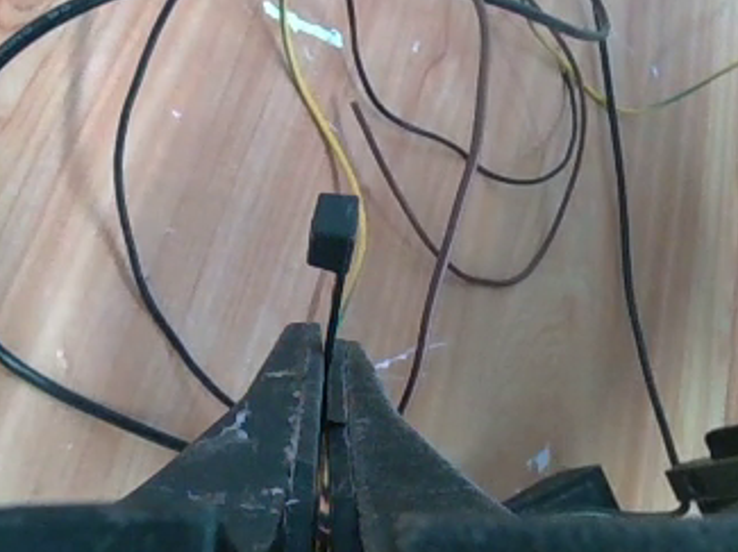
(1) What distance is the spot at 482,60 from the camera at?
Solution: Roughly 0.274 m from the viewpoint.
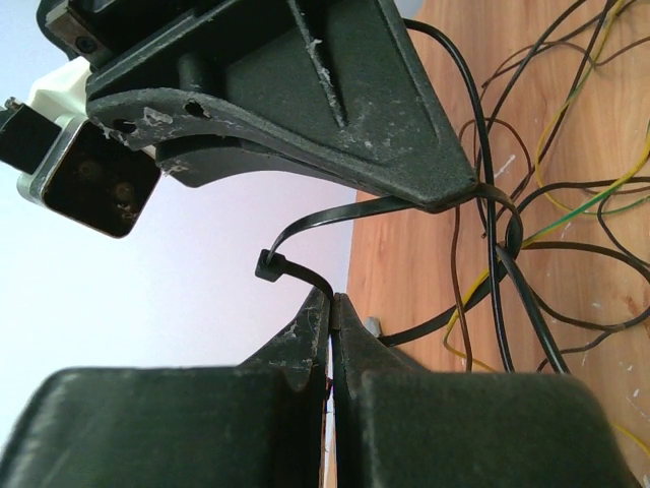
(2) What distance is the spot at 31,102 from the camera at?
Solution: Roughly 0.158 m from the viewpoint.
